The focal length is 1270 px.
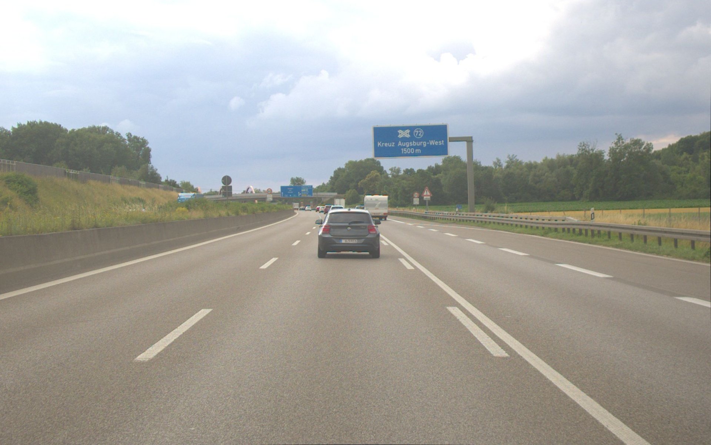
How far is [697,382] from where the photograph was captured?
11.0 m

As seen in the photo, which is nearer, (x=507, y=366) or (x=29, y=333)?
(x=507, y=366)

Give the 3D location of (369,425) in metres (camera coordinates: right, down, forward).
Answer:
(0.11, 1.42, 8.72)

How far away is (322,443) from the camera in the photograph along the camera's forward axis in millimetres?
8098

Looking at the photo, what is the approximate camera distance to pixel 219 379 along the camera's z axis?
36.5ft

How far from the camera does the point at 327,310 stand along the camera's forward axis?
1824 cm

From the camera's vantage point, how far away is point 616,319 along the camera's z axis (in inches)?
667

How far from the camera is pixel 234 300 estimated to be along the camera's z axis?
791 inches

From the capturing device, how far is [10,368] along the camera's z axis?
38.7 ft

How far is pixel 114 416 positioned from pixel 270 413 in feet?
3.65

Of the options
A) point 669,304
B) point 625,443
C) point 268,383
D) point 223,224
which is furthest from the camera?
point 223,224

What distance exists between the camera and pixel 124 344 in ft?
45.1

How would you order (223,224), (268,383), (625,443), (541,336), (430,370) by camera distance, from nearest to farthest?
(625,443), (268,383), (430,370), (541,336), (223,224)

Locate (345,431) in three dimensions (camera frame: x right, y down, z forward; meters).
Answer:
(-0.05, 1.42, 8.50)

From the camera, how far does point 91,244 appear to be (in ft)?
100

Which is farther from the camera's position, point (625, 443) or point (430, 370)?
point (430, 370)

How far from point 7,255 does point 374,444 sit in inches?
648

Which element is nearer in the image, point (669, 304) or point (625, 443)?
point (625, 443)

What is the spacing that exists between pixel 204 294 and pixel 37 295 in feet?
8.99

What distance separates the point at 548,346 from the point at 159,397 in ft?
16.9

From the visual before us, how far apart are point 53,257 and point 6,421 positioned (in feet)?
59.6

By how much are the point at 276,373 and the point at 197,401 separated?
161 centimetres

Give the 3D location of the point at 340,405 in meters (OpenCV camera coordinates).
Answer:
(-0.10, 1.40, 9.59)
